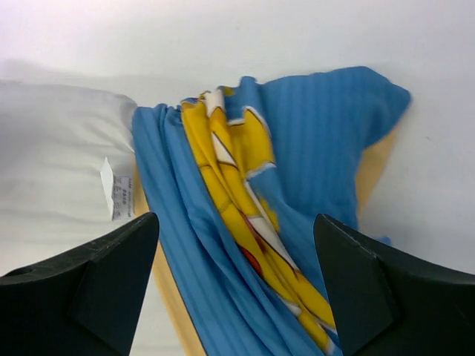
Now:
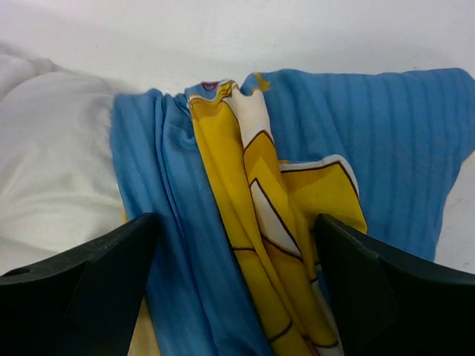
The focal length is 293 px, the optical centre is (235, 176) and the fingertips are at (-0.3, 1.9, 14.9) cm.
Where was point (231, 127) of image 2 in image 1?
[203, 111]
